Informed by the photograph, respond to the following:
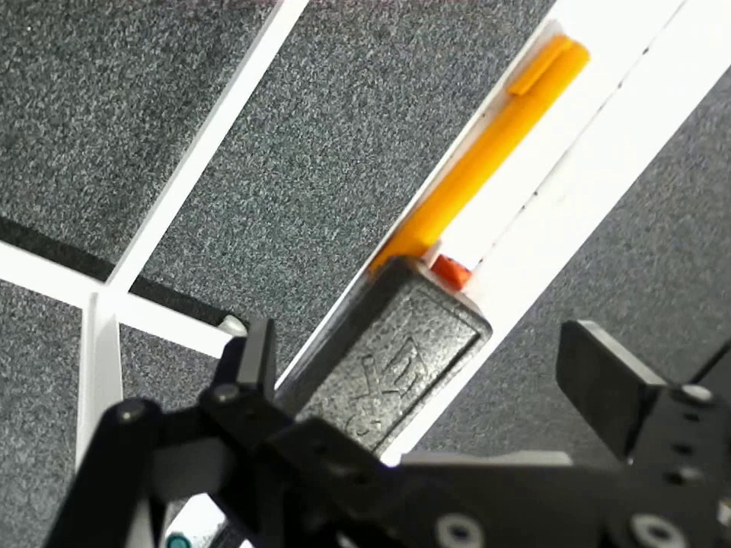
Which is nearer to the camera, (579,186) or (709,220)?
(579,186)

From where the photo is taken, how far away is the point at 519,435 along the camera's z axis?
186.1 cm

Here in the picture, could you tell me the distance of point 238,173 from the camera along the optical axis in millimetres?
1000

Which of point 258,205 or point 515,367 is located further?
point 515,367

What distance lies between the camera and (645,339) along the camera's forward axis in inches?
75.08

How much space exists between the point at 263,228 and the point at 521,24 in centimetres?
69.0

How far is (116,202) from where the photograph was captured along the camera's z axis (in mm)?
919

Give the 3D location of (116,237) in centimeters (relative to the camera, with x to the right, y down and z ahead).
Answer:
(-47.3, -7.0, 94.9)

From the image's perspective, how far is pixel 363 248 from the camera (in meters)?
1.213

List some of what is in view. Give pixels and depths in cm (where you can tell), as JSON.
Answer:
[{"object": "white tray", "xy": [582, 191], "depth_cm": 27.9}, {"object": "black eraser block", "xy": [396, 358]}, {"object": "orange marker", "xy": [487, 153], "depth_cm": 24.6}]

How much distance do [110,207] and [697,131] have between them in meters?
1.524

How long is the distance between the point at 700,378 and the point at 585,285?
95.8 centimetres

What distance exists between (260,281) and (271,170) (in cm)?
24.8

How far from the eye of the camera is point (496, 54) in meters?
1.138

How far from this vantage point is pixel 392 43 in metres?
1.023

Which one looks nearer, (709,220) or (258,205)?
(258,205)

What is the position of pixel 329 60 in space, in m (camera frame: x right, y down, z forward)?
(-0.070, -0.404, 0.982)

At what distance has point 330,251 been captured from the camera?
117.6 cm
